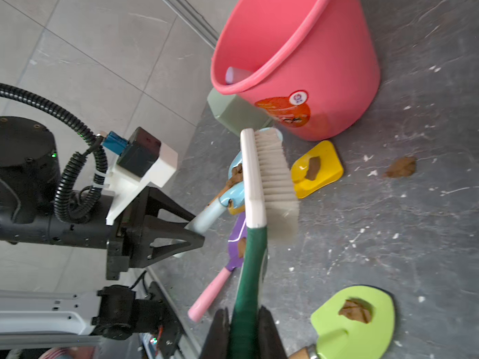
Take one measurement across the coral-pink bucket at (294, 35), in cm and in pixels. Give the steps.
Real span ≈ 24.3 cm
Opposite edges: (235, 8), (377, 87)
Span in the image = √((377 - 235)² + (87 - 8)²) = 162 px
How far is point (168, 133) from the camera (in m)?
0.780
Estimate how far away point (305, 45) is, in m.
0.238
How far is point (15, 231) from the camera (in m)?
0.214
